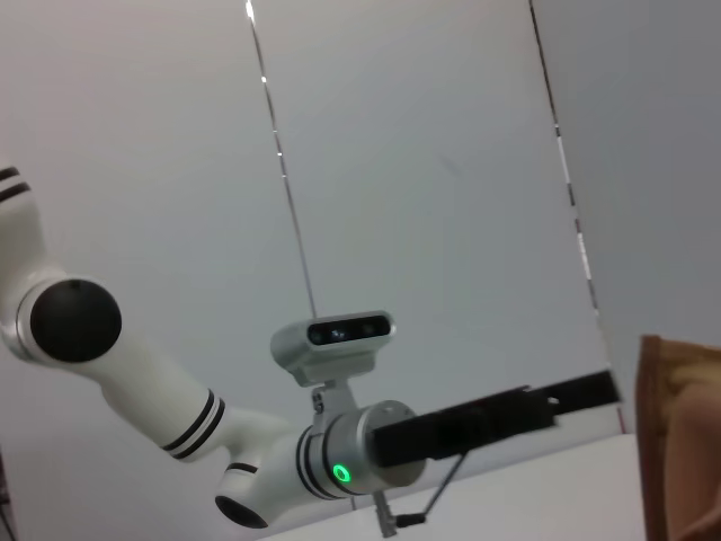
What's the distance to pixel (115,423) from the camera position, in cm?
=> 83.4
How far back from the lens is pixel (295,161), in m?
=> 0.907
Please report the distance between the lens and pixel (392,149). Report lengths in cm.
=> 93.6
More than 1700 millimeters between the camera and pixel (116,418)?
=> Nope
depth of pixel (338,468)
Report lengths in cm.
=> 45.3
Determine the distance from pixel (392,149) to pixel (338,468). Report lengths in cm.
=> 57.0
